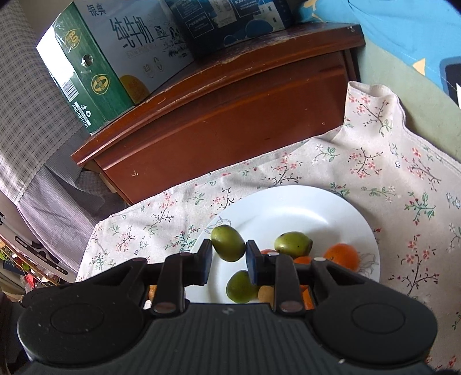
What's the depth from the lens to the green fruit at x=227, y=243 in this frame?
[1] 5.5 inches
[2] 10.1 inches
1

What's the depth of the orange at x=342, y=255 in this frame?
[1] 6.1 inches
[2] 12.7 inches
1

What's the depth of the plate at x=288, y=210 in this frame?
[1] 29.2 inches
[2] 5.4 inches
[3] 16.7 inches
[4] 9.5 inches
4

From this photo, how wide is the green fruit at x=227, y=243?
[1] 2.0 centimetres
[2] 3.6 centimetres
1

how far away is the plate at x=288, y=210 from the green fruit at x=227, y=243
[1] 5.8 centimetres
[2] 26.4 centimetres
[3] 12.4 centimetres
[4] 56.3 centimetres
3

